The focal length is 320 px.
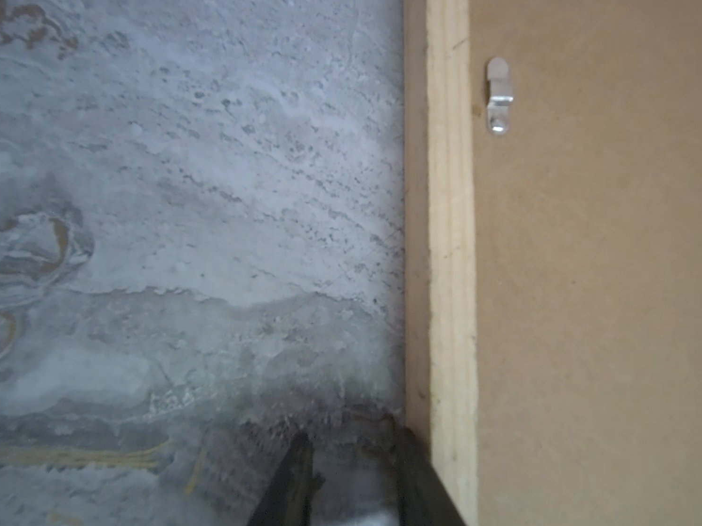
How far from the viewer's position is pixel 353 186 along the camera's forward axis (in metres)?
0.107

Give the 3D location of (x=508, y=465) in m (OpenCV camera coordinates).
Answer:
(0.052, 0.062, 0.102)

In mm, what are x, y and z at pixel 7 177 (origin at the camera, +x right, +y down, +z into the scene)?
(-98, -23, 91)

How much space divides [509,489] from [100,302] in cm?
13.8

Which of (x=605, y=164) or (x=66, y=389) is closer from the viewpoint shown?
(x=66, y=389)

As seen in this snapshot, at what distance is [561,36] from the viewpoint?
118 mm

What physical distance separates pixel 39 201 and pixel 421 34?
0.123m

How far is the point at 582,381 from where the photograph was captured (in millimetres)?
108

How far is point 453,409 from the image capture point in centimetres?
8.8

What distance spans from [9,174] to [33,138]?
11 millimetres

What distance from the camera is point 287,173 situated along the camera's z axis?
104 millimetres

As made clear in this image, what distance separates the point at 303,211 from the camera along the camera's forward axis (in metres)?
0.104

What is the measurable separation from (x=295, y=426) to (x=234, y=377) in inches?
0.93

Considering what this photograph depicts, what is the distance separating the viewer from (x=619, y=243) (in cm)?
11.5

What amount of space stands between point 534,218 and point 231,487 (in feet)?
0.418

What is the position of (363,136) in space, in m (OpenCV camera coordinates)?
(0.004, -0.040, 0.109)

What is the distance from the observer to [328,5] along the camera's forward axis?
11.0 centimetres

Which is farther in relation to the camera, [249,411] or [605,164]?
[605,164]

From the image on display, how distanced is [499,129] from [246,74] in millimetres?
87

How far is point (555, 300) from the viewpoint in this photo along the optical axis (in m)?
0.109
